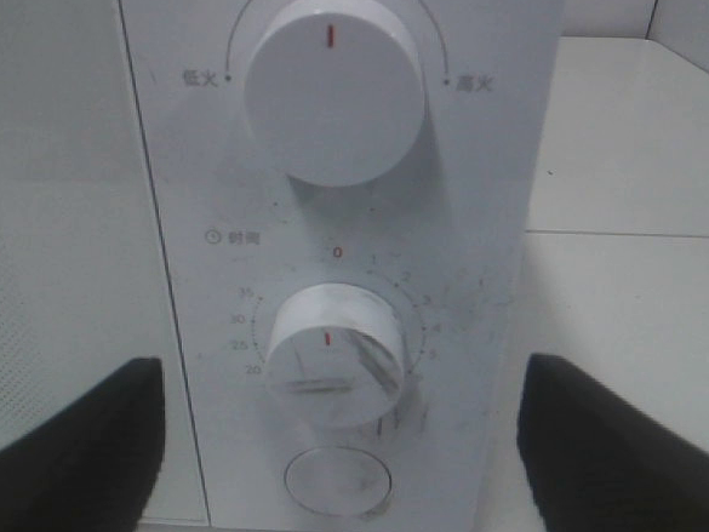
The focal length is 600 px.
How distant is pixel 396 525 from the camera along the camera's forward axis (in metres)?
0.221

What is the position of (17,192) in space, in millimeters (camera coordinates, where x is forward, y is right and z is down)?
(154, -86, -19)

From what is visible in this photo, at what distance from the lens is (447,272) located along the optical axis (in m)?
0.161

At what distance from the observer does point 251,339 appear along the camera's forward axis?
176 mm

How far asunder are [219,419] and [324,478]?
1.64 inches

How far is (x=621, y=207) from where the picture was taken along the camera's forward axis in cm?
48.3

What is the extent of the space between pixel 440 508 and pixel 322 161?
0.143m

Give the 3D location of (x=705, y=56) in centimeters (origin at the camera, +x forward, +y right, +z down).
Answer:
(78.3, 45.1, -27.0)

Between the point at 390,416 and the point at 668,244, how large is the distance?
336 mm

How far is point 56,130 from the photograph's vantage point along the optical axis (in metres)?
0.144

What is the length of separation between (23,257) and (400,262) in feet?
0.337

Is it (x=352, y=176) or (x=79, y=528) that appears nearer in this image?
(x=79, y=528)

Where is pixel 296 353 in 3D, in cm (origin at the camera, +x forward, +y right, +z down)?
(15.6, -1.5, 2.2)

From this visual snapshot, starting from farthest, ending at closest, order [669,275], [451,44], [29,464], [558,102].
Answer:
1. [558,102]
2. [669,275]
3. [451,44]
4. [29,464]

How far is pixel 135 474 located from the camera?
104 millimetres

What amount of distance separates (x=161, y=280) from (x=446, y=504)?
0.409 feet

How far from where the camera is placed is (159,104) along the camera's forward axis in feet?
0.456

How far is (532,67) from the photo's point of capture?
13.2 centimetres

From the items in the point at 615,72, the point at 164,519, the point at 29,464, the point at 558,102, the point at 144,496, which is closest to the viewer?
the point at 29,464

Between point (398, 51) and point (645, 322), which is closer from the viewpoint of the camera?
point (398, 51)

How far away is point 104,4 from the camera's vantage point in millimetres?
128

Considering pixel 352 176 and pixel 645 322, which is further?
pixel 645 322

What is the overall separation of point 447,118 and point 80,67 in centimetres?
8.4
